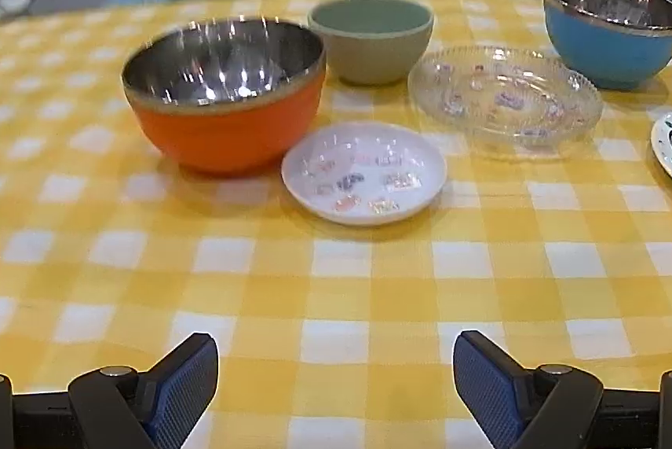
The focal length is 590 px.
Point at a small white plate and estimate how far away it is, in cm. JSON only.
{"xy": [356, 174], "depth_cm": 35.6}
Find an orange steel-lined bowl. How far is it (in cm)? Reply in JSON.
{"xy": [264, 64], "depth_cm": 38.1}
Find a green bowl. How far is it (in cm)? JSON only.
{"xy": [386, 46], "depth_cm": 40.9}
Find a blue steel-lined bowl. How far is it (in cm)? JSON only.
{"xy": [617, 32], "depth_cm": 39.2}
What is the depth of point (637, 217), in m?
0.32
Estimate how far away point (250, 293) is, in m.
0.29
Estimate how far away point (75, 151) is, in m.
0.40
